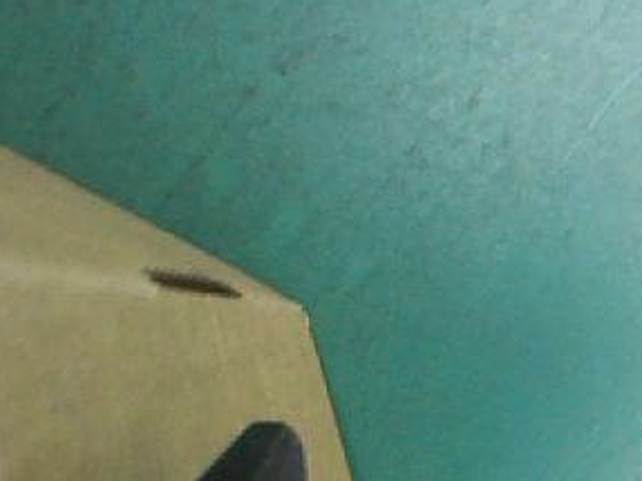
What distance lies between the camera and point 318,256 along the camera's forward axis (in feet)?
0.906

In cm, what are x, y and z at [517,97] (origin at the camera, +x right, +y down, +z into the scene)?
(4.8, -3.5, 26.5)

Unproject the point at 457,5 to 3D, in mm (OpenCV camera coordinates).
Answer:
(33, -57, 267)

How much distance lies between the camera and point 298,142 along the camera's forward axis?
0.905 feet

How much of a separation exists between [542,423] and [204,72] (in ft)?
0.395

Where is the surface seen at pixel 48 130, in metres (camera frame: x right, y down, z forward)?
(-0.068, -0.028, 0.289)

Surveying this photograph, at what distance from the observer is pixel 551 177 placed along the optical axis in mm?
264

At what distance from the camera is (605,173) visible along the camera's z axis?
10.29 inches

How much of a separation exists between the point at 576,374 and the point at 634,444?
22 mm

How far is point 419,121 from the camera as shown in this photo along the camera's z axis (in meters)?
0.270

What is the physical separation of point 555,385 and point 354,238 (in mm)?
61

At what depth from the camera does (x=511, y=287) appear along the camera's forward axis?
0.267m

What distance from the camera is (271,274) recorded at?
0.914 ft

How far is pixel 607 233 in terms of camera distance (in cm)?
26.2

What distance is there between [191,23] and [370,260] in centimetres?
7.4

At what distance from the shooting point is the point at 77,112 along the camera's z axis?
0.941ft

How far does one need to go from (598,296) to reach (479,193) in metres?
0.038

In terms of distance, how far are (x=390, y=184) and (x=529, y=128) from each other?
0.121ft
